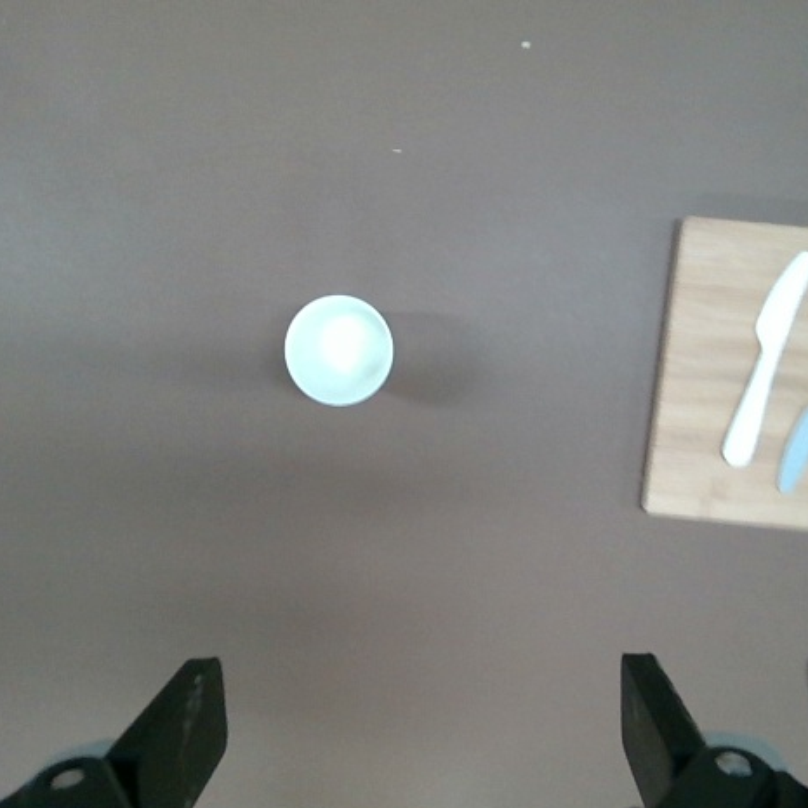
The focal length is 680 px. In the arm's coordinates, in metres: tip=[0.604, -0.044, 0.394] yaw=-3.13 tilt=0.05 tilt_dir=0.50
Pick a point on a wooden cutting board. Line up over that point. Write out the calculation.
Wooden cutting board: pixel (688, 435)
Where the gripper would land: (468, 426)
Gap right in the picture ≈ 0.179 m
Gap up in the picture ≈ -0.006 m
Picture right, in the arm's axes = (cos(yaw), sin(yaw)) = (cos(-3.13), sin(-3.13)) = (-1.000, -0.012)
Picture up, in the arm's axes = (-sin(yaw), cos(yaw)) = (0.012, -1.000)
Move = gap right * picture right + gap up * picture up = 0.179 * (-1.000, -0.012) + (-0.006) * (0.012, -1.000) = (-0.179, 0.004) m
Goal = tip + move = (0.604, -0.044) + (-0.179, 0.004) = (0.425, -0.040) m
Distance to move = sqrt((-0.179)^2 + 0.004^2) = 0.179 m
Lined up before the move (within 0.02 m)? 0.179 >= 0.02, so no
